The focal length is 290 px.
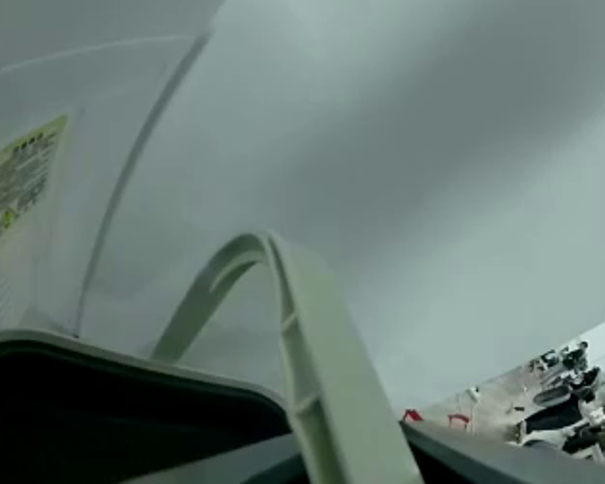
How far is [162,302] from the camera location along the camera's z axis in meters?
0.51

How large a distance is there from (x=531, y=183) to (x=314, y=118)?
28.7 centimetres

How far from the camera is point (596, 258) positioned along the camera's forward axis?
366 mm

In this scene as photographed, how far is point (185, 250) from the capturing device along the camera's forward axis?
42.1 centimetres

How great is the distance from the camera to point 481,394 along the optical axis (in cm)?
220.7

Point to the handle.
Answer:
[304,321]

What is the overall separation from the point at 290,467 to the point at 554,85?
39.6 centimetres

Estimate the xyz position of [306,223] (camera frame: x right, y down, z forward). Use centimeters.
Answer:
(0.4, -2.4, 37.9)

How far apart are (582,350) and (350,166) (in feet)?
18.14

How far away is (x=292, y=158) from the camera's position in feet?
1.06

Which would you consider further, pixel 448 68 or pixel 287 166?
pixel 287 166

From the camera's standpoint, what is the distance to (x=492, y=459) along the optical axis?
55 millimetres

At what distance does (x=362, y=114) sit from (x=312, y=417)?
0.925 ft

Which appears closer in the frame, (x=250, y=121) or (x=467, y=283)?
(x=250, y=121)

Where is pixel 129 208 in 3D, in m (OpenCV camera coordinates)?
(-0.230, -0.047, 0.377)

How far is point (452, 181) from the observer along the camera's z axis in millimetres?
319

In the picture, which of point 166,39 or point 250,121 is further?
point 250,121

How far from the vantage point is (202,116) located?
0.979 feet
